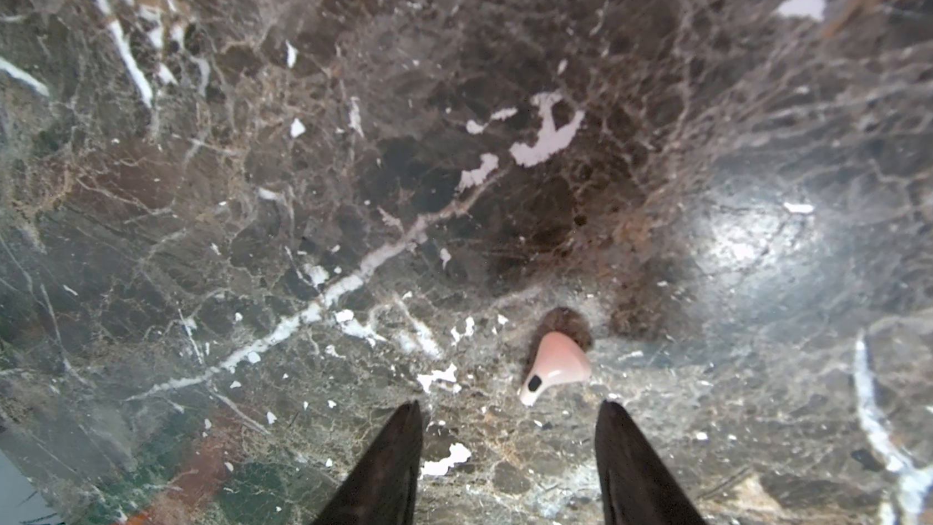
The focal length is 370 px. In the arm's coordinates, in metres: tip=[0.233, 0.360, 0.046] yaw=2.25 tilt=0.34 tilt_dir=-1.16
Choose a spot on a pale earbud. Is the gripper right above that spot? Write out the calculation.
Pale earbud: at (560, 365)
Spot straight below the gripper: (532, 340)
Offset right in the image ≈ 0.011 m
Offset up in the image ≈ 0.003 m
Image right, in the arm's axes = (cos(yaw), sin(yaw)) = (cos(2.25), sin(2.25)) = (-0.628, 0.778)
Image up, in the arm's axes = (-sin(yaw), cos(yaw)) = (-0.778, -0.628)
Move = offset right · image right + offset up · image up = 0.011 · (-0.628, 0.778) + 0.003 · (-0.778, -0.628) = (-0.009, 0.007) m
Target = tip + move = (0.233, 0.360) + (-0.009, 0.007) = (0.224, 0.367) m
Distance to move = √((-0.009)² + 0.007²) = 0.011 m
Lined up (within 0.02 m)? 0.011 < 0.02, so yes
